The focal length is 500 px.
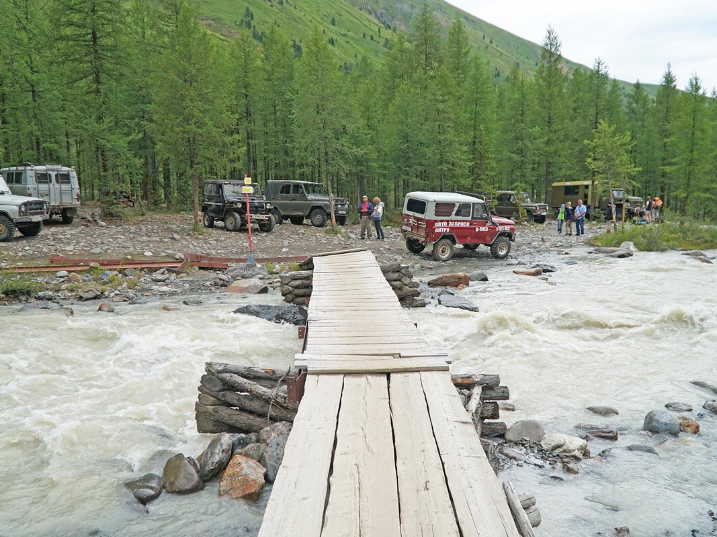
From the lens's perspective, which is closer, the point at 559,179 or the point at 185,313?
the point at 185,313

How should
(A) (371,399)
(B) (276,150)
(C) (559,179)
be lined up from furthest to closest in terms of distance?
(C) (559,179) → (B) (276,150) → (A) (371,399)

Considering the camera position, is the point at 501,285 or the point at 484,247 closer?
the point at 501,285

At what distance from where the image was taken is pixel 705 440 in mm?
6499

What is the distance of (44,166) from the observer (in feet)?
72.3

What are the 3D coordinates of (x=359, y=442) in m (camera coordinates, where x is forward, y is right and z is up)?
(3.78, 0.01, -1.31)

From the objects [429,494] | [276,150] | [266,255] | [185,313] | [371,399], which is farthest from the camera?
[276,150]

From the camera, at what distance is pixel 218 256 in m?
19.0

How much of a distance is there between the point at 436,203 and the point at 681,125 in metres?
35.8

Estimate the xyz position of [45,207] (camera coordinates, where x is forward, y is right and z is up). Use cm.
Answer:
(1902, -1194, 232)

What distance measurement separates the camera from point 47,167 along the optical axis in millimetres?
21915

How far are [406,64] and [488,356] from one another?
42.5 metres

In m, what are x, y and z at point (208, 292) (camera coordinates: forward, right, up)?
(14.60, -4.36, -0.69)

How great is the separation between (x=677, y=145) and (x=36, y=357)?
50744mm

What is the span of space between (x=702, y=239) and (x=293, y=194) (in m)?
21.3

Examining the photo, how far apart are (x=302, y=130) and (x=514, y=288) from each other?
56.0 ft

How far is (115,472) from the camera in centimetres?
551

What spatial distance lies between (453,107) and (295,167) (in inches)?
511

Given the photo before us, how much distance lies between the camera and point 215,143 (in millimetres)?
24254

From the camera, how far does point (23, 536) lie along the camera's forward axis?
4.48 metres

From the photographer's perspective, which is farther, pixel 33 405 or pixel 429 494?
pixel 33 405

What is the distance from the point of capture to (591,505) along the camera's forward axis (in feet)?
16.6

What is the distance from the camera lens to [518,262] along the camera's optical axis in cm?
2096
